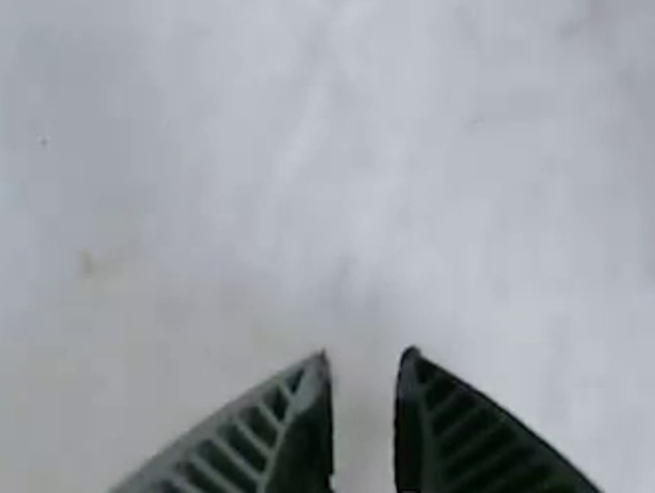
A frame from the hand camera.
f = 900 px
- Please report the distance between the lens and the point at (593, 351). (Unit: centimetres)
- 14.7 cm, roughly.
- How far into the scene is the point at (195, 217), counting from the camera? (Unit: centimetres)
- Around 17.3 cm.
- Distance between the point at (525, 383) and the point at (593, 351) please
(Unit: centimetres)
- Best guess: 1.2 cm.
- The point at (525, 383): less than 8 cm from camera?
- no
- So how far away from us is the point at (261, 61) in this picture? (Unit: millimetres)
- Roughly 176 mm from the viewpoint.
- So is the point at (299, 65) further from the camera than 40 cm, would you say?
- no
